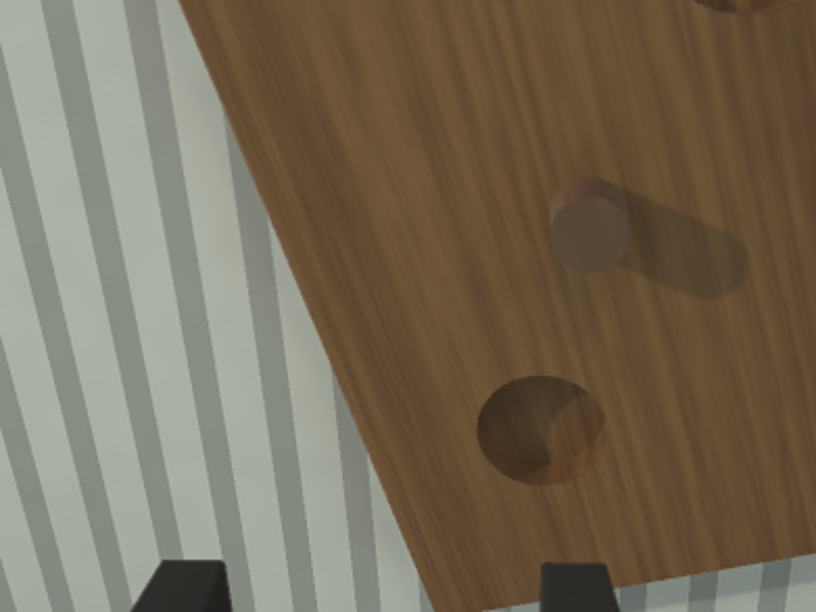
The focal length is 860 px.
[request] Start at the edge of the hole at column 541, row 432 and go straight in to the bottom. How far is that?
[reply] 0.2 in.
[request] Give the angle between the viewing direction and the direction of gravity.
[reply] 27°.
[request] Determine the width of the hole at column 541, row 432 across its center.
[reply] 0.7 in.
